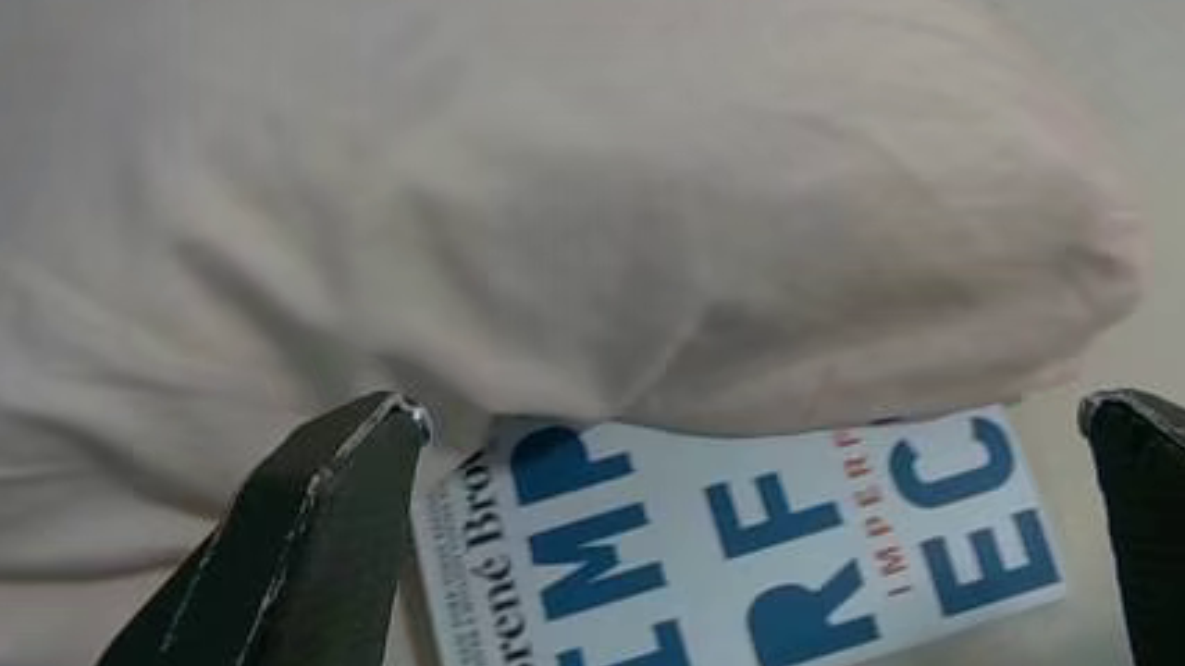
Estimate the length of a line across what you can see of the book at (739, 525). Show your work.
True span ≈ 20.4 cm
Edge pixels: (433, 621), (1016, 440)
Span in the image = sqrt((1016 - 433)^2 + (621 - 440)^2) = 610 px
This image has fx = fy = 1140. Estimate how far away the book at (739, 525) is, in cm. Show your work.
Depth = focal length * true span / span in the image = 1140 * 20.4 / 610 = 38.1 cm
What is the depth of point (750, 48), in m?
0.322
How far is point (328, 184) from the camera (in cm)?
28.8
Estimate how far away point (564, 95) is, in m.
0.303
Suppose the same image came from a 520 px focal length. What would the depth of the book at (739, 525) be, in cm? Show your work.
Depth = focal length * true span / span in the image = 520 * 20.4 / 610 = 17.4 cm
